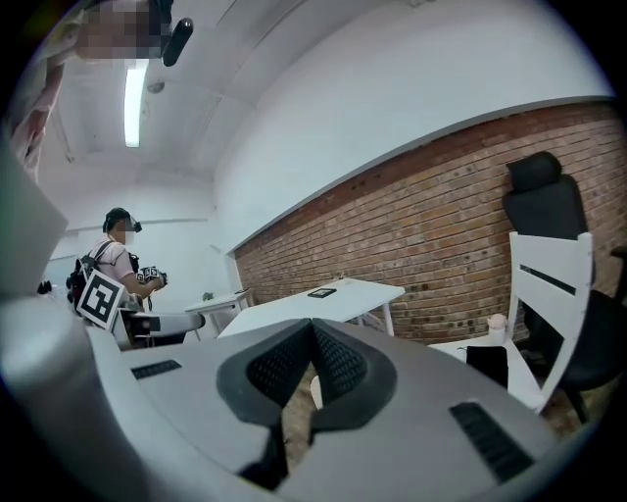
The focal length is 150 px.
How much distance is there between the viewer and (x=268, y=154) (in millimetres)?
1305

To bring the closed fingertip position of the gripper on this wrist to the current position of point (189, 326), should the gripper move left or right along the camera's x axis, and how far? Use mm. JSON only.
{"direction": "left", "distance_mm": 167}

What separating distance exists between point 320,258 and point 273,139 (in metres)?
1.242

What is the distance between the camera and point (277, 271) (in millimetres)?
1650

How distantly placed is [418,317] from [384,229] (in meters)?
0.615

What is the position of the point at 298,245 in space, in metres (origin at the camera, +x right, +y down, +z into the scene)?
(-0.157, -0.032, 1.390)

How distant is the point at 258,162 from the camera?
1.433 metres

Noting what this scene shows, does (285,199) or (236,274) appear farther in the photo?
(236,274)

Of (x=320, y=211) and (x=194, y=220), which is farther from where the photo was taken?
(x=194, y=220)

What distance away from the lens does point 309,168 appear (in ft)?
3.382

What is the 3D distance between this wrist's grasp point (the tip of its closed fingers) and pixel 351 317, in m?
0.430

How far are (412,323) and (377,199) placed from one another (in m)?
0.852

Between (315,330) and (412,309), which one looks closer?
(315,330)

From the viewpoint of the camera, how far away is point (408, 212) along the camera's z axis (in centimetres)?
78.6

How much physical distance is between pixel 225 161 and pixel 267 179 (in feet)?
4.769

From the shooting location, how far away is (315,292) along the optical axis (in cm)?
86.2

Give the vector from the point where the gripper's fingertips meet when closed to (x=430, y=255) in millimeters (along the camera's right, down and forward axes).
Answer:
(679, -16, 625)

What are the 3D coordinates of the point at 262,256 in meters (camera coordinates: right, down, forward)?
(-0.674, 0.095, 1.824)

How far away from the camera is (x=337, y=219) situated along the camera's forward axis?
1097 mm

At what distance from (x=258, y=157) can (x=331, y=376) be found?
6.069 feet

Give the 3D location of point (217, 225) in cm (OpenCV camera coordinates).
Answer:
(-177.6, -43.9, 241.2)

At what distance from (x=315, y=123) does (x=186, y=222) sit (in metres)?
2.484

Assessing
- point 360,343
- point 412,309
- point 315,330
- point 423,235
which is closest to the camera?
point 360,343

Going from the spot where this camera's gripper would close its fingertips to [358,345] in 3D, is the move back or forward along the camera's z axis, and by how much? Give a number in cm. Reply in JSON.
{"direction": "back", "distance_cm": 3.6}

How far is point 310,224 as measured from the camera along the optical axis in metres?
1.268

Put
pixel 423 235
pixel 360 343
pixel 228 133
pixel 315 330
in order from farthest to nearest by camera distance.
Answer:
1. pixel 228 133
2. pixel 423 235
3. pixel 315 330
4. pixel 360 343

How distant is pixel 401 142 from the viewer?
63.3 cm
